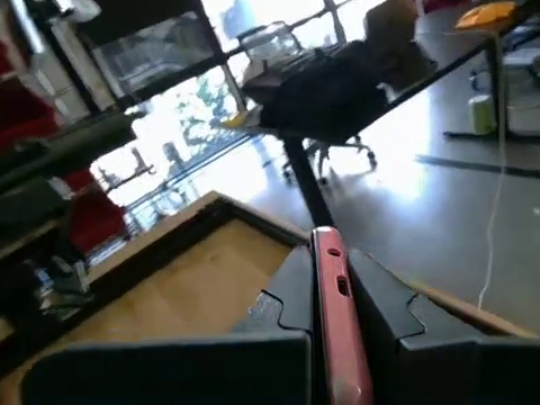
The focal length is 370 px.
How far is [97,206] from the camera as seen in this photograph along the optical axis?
2388 millimetres

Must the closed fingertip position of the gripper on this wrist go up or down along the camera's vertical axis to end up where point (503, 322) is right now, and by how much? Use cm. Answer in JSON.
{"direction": "down", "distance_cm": 9.2}

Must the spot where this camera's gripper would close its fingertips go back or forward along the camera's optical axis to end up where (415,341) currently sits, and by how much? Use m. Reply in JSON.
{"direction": "back", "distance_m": 0.054}

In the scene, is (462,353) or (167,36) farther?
(167,36)

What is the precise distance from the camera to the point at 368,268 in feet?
0.287

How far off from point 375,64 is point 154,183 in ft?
8.746

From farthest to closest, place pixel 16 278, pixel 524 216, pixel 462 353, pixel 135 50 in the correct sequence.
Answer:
pixel 135 50
pixel 524 216
pixel 16 278
pixel 462 353

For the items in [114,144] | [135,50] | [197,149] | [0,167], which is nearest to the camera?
[0,167]

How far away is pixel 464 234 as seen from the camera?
1.851m

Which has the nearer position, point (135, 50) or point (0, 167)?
point (0, 167)

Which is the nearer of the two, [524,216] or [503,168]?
[524,216]

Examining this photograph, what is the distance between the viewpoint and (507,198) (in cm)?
195.8

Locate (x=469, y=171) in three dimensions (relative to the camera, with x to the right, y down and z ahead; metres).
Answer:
(1.347, -0.209, 2.347)

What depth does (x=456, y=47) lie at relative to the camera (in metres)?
1.296

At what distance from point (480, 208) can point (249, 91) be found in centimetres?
145.9

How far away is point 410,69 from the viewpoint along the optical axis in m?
1.256

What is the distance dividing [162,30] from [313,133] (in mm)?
2747

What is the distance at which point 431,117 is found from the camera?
334.6cm

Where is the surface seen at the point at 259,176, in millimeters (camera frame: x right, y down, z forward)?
(-90, -243, 3398)

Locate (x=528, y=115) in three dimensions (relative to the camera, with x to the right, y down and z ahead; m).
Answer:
(2.028, -0.686, 2.685)

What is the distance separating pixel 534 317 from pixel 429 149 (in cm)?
177.9

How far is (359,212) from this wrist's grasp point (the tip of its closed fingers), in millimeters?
2401

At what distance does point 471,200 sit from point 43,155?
2.087 metres

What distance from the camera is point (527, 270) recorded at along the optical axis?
1.501 metres

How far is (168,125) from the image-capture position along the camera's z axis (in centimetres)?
355.4

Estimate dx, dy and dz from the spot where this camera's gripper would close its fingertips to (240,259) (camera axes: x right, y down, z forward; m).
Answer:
(-0.067, 0.073, 0.491)

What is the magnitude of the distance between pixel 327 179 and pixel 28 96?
2064 millimetres
